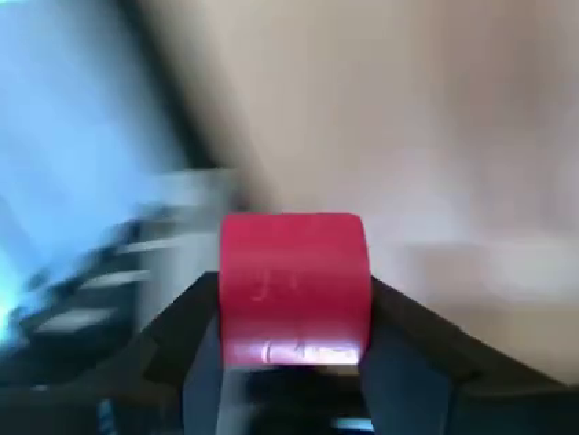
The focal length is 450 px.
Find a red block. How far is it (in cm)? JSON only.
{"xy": [295, 260], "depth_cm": 8.7}
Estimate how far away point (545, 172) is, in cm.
11.7
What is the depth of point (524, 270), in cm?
13.3
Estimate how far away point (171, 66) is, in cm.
14.7
